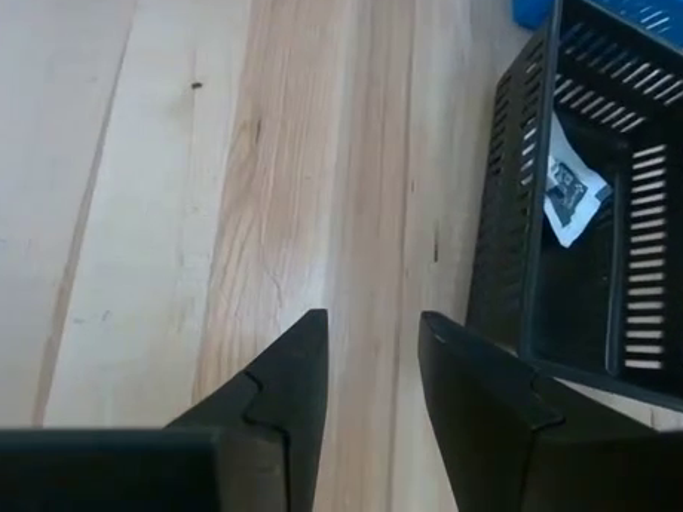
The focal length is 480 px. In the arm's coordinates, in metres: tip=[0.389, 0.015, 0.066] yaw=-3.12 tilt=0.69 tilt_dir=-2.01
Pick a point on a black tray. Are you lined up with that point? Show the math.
Black tray: at (625, 217)
Where the gripper would land if lowered straight down: (287, 345)
Offset right in the image ≈ 0.175 m
Offset up in the image ≈ 0.067 m
Image right, in the arm's axes = (cos(yaw), sin(yaw)) = (cos(-3.12), sin(-3.12)) = (-1.000, -0.022)
Image up, in the arm's axes = (-sin(yaw), cos(yaw)) = (0.022, -1.000)
Move = offset right × image right + offset up × image up = 0.175 × (-1.000, -0.022) + 0.067 × (0.022, -1.000) = (-0.174, -0.071) m
Goal = tip + move = (0.389, 0.015) + (-0.174, -0.071) = (0.215, -0.056) m
Distance to move = √((-0.174)² + (-0.071)²) = 0.188 m
Lined up (within 0.02 m)? 0.188 ≥ 0.02, so no
